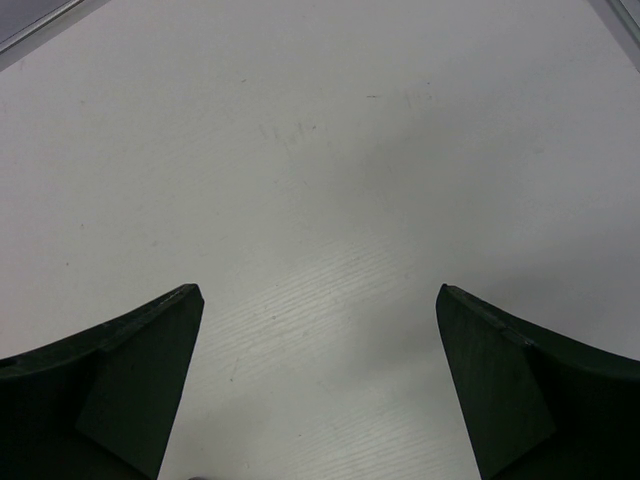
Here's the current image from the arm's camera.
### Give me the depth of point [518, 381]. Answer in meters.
0.082

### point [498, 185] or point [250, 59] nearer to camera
point [498, 185]

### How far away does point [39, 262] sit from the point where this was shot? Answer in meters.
0.388

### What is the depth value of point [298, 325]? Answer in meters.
0.321

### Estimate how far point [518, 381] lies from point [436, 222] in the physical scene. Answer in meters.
0.234

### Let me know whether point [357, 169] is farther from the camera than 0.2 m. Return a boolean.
true

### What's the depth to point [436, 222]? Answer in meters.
0.307

